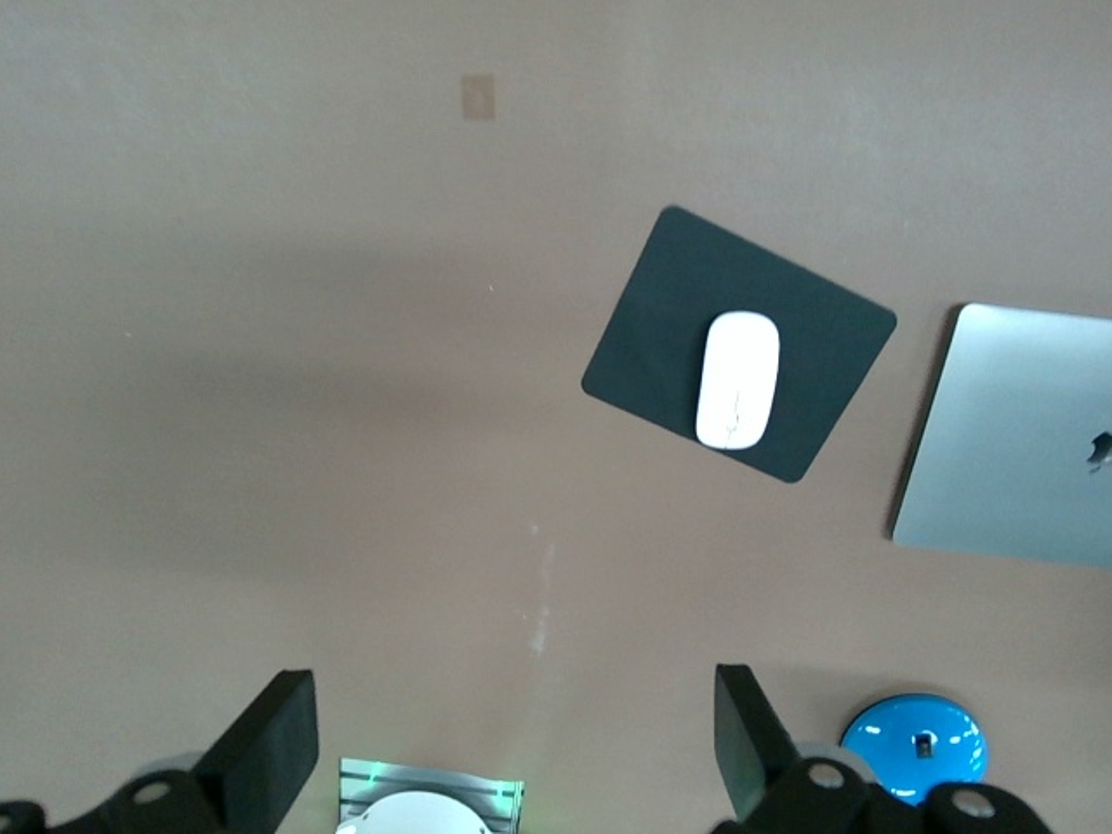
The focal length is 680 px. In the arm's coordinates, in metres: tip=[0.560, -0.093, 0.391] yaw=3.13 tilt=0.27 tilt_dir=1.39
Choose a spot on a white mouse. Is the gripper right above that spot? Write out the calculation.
White mouse: pixel (742, 339)
Spot straight below the gripper: (571, 327)
Offset right in the image ≈ 0.133 m
Offset up in the image ≈ -0.007 m
Image right, in the arm's axes = (cos(yaw), sin(yaw)) = (cos(3.13), sin(3.13)) = (-1.000, 0.012)
Image up, in the arm's axes = (-sin(yaw), cos(yaw)) = (-0.012, -1.000)
Move = offset right * image right + offset up * image up = 0.133 * (-1.000, 0.012) + (-0.007) * (-0.012, -1.000) = (-0.133, 0.009) m
New position = tip + move = (0.560, -0.093) + (-0.133, 0.009) = (0.427, -0.084) m
Distance to move = sqrt((-0.133)^2 + 0.009^2) = 0.133 m
Lined up (within 0.02 m)? 0.133 >= 0.02, so no
